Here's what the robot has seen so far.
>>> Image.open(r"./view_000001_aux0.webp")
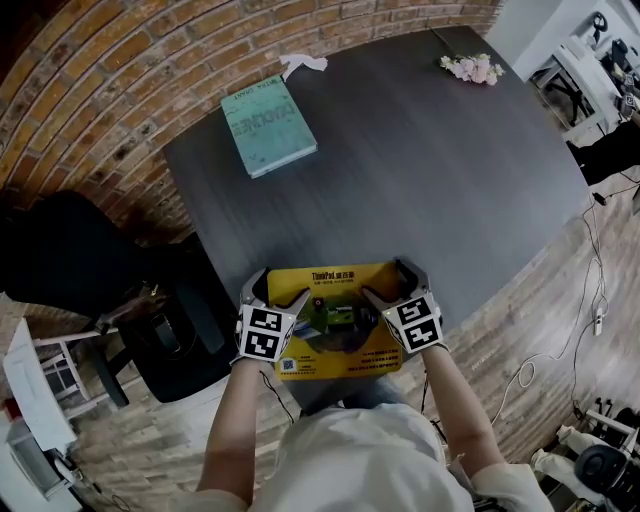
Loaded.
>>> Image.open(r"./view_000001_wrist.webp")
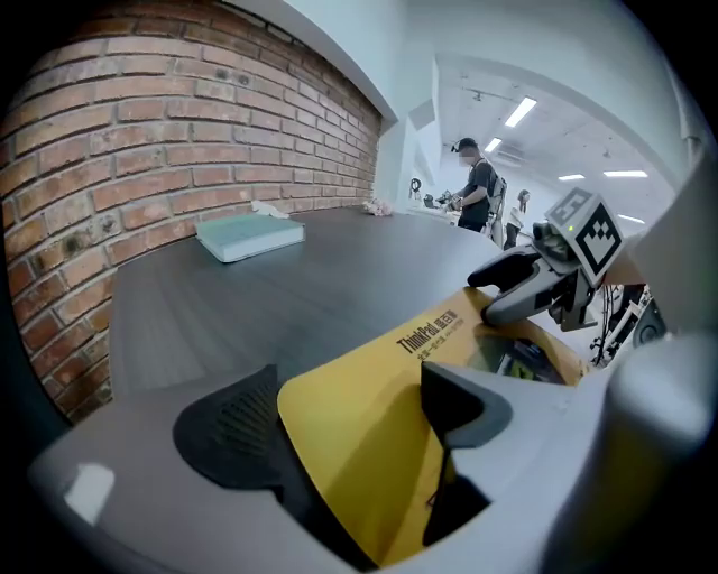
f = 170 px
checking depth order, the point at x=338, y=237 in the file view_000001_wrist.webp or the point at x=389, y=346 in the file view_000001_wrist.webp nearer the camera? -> the point at x=389, y=346 in the file view_000001_wrist.webp
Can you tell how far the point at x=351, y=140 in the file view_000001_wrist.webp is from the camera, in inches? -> approximately 31.3 in
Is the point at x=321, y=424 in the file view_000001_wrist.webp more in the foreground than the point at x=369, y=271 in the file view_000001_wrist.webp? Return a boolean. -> true
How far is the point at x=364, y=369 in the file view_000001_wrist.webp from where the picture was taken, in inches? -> approximately 4.5 in
